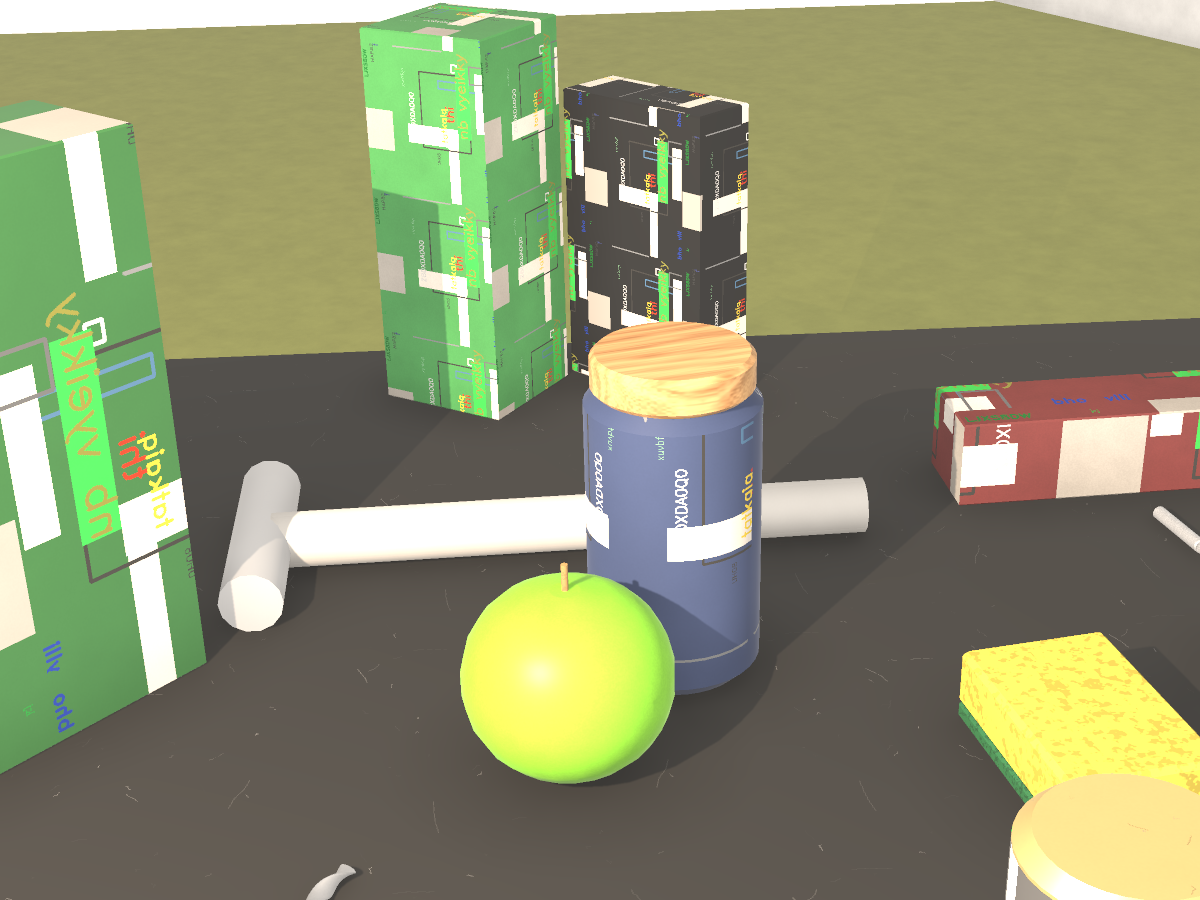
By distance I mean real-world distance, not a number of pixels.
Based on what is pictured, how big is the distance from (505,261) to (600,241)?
0.061m

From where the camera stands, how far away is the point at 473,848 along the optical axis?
0.604m

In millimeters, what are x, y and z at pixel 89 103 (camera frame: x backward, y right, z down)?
(-4225, -1216, -826)

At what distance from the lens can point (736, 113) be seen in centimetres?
87.7

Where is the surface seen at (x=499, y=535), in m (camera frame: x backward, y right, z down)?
(-0.777, -0.044, 0.037)

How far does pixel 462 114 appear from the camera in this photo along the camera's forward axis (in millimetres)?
863

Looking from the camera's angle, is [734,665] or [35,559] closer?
[35,559]

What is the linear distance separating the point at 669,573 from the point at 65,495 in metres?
0.221

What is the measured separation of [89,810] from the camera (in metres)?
0.628

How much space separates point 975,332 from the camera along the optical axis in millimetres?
1023

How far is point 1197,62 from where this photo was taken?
4.344m

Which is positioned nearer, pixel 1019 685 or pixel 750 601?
pixel 1019 685

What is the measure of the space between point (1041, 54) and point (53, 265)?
13.675 ft

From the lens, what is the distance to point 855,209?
3340 mm

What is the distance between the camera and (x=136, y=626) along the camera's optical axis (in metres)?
0.681

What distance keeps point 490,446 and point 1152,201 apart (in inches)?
107.10

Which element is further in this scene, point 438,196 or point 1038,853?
point 438,196

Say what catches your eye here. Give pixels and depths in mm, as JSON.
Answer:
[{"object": "sponge", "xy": [1072, 715], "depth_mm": 618}, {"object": "box", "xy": [653, 208], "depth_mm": 900}]
